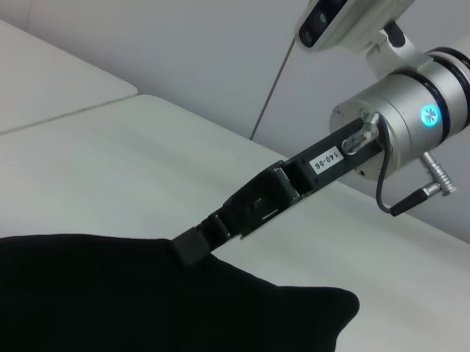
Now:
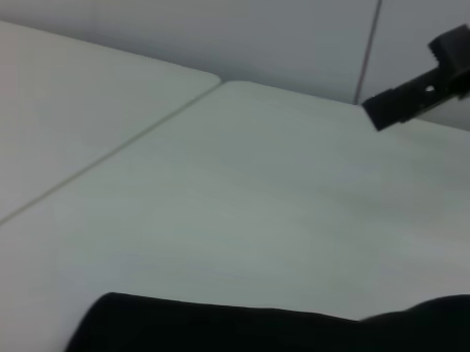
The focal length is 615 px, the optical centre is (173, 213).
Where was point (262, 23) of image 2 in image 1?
[184, 50]
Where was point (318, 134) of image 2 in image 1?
[214, 155]
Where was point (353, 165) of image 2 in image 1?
[238, 186]
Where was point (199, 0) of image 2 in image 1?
[132, 15]
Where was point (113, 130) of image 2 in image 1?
[31, 109]
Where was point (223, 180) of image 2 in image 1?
[124, 172]
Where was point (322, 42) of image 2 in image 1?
[233, 80]
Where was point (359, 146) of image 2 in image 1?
[246, 173]
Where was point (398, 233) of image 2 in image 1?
[264, 245]
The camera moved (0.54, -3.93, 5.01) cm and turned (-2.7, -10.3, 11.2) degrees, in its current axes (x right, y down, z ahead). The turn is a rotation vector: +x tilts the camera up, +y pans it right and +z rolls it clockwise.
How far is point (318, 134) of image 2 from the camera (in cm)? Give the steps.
Same point in image 1: (214, 155)
Lens distortion: small
Without the rotation = (214, 155) rotated by (2.7, 10.3, -11.2) degrees = (312, 106)
Shift in y = 106 - 134 = -28 px
Pixels from centre = 106 - 213 = -107 px
Depth = (focal length * move down - pixels from centre * move ahead) / shift = (615 * (-3.93) - (-107) * 5.01) / (-28) = (-2416.95 - (-536.07)) / (-28) = -1880.88 / (-28) = 67.2 cm
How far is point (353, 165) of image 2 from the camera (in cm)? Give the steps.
Same point in image 1: (238, 186)
Lens distortion: small
Without the rotation = (238, 186) rotated by (2.7, 10.3, -11.2) degrees = (343, 132)
Shift in y = 132 - 165 = -33 px
Pixels from centre = 132 - 213 = -81 px
Depth = (focal length * move down - pixels from centre * move ahead) / shift = (615 * (-3.93) - (-81) * 5.01) / (-33) = (-2416.95 - (-405.81)) / (-33) = -2011.14 / (-33) = 60.9 cm
